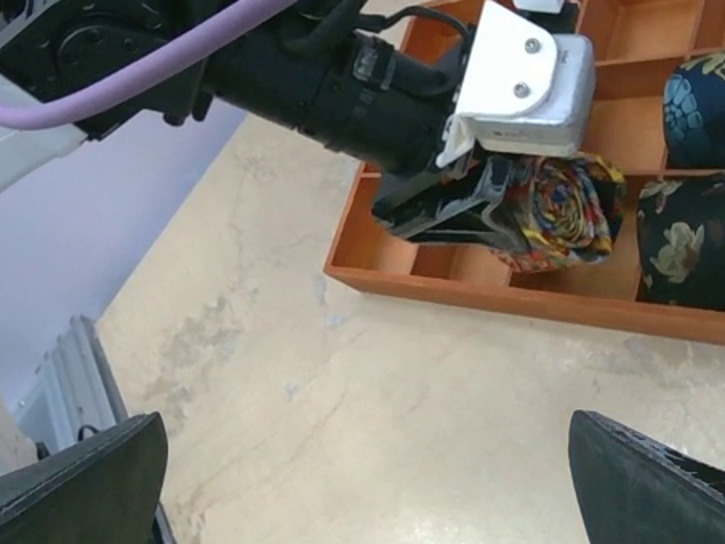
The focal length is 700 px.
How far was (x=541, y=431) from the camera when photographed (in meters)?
0.455

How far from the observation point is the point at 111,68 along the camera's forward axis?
0.277 meters

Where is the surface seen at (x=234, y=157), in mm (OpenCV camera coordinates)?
(-151, -135, 817)

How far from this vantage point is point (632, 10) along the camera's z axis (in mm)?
520

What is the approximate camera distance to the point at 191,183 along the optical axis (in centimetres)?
86.5

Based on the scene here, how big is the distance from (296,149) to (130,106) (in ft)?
1.485

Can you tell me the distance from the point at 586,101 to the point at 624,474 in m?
0.190

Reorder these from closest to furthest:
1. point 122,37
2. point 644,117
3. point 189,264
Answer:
point 122,37 < point 644,117 < point 189,264

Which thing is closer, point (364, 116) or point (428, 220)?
point (364, 116)

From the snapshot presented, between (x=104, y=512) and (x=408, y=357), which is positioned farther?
(x=408, y=357)

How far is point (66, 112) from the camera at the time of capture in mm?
255

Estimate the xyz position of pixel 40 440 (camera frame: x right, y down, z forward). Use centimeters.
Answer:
(-39.1, 20.5, 85.3)

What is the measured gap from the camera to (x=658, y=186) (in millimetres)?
375

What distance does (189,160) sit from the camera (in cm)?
84.5

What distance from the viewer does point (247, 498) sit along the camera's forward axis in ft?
1.981

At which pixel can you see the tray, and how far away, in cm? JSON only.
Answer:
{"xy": [704, 328], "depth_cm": 37.8}

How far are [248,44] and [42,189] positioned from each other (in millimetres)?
578

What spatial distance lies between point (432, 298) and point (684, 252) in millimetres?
218
